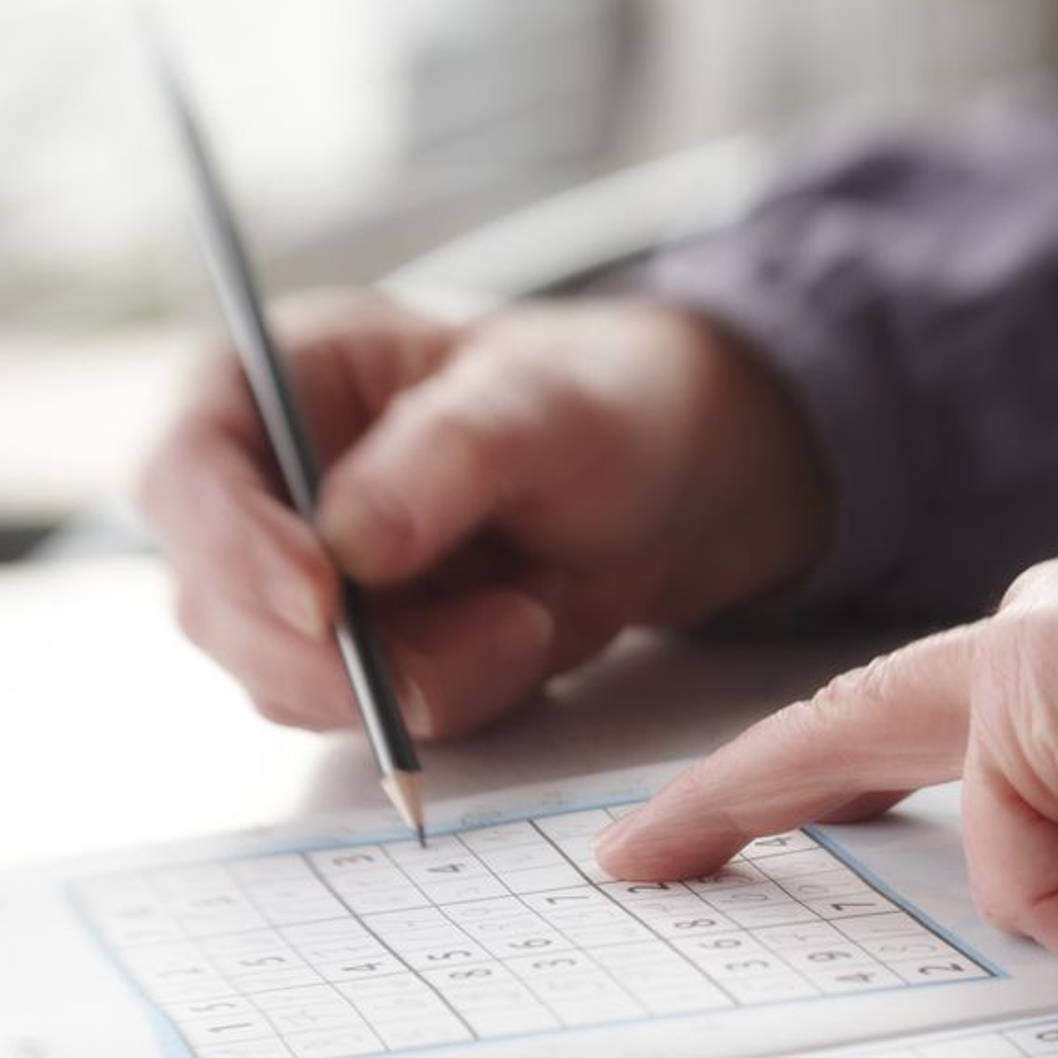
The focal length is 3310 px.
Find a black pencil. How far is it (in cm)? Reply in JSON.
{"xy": [288, 440], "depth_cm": 53.2}
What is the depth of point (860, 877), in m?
0.454
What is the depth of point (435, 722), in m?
0.484
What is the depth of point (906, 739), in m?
0.446
